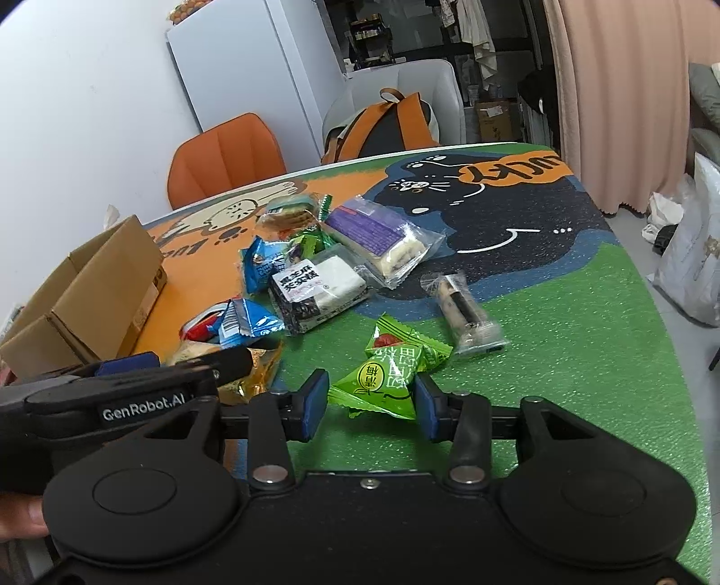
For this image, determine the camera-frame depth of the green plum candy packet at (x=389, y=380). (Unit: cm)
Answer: About 13.2 centimetres
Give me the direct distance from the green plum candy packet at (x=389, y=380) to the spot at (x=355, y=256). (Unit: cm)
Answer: About 14.4 centimetres
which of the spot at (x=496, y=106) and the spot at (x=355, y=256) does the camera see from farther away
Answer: The spot at (x=496, y=106)
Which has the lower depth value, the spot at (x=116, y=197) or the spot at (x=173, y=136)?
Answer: The spot at (x=116, y=197)
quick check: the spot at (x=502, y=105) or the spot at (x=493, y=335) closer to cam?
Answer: The spot at (x=493, y=335)
